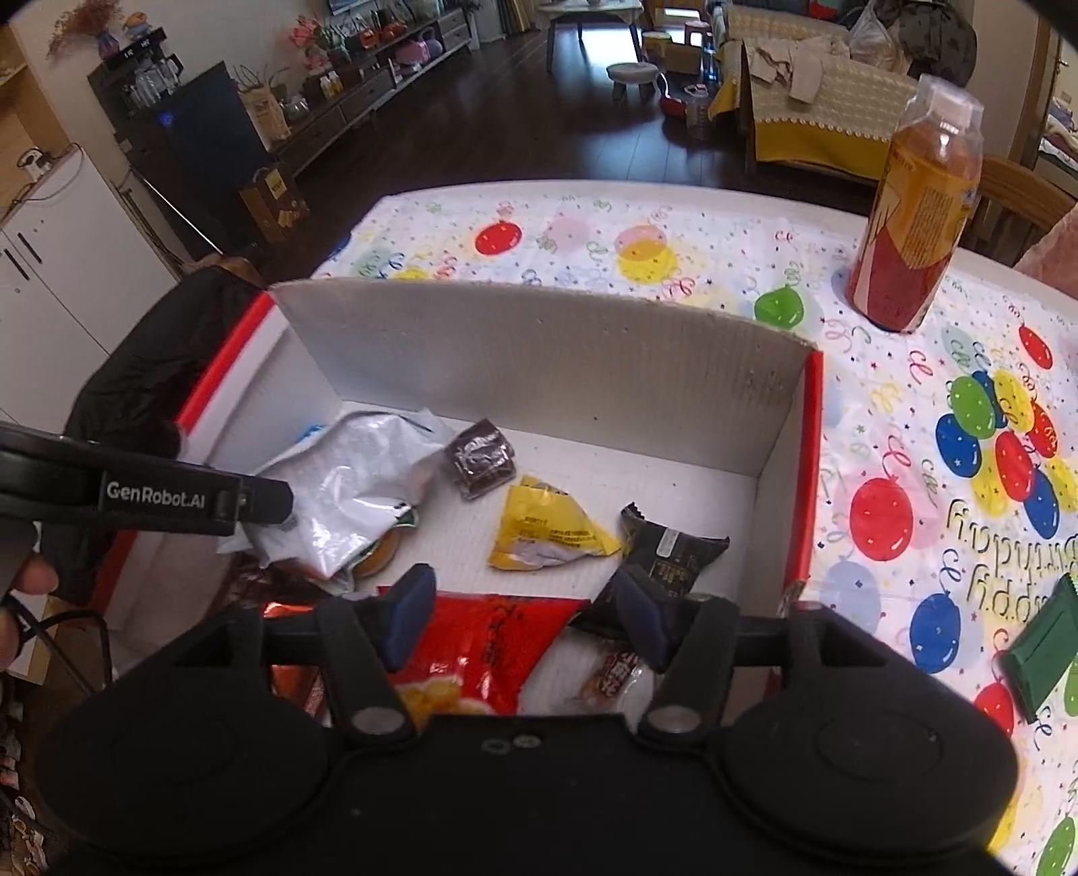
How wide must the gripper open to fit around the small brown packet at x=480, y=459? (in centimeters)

Roughly 3.5 cm.

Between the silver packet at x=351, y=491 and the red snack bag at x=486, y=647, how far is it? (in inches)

Roughly 3.7 in.

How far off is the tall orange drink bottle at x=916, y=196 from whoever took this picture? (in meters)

Roughly 0.199 m.

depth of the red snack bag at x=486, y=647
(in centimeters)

Roughly 17.7 cm.

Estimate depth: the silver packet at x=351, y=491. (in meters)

Roughly 0.219 m.

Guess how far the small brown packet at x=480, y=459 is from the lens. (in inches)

Roughly 10.2 in.

